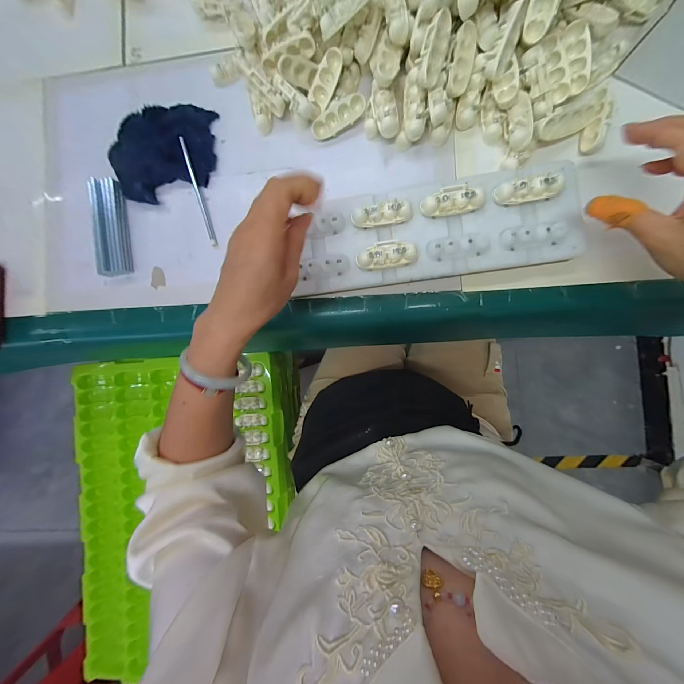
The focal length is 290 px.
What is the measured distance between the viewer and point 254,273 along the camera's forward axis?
0.695 ft

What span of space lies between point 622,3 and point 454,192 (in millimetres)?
247

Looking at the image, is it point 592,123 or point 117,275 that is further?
point 117,275

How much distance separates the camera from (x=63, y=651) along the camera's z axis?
1133mm

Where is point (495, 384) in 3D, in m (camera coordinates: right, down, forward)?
(0.253, 0.070, 0.476)

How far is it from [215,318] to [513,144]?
34.2cm

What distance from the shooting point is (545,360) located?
41.34 inches

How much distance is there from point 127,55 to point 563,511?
699mm

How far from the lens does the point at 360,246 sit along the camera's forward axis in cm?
31.7

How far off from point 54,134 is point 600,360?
1.502 m

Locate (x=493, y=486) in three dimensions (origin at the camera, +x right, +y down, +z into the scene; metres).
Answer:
(0.123, 0.118, 0.234)

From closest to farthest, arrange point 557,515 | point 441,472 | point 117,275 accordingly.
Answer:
point 557,515, point 441,472, point 117,275

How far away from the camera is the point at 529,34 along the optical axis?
0.910 ft

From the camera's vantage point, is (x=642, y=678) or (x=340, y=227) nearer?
(x=642, y=678)

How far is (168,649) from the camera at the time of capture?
0.608ft

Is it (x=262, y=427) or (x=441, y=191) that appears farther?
(x=262, y=427)

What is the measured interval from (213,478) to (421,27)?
0.481 m

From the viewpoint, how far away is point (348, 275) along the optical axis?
32.1 centimetres

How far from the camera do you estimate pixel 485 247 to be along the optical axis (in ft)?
0.988

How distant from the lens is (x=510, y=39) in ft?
0.912

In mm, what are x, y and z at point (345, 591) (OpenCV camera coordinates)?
(2, 166, 192)

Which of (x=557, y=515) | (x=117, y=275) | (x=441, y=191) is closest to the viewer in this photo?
(x=557, y=515)

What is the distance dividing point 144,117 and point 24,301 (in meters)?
0.305
